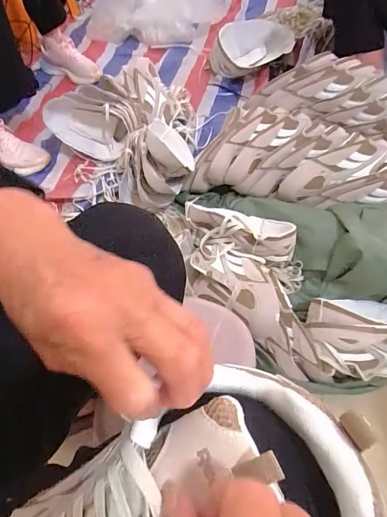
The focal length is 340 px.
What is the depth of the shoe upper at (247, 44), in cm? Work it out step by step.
Opposite edges: (209, 57), (294, 36)
True span ≈ 29.4 cm
Span in pixels = √((294 - 209)² + (57 - 36)²) = 88 px
Depth = focal length × true span / span in pixels = 340 × 29.4 / 88 = 113.6 cm
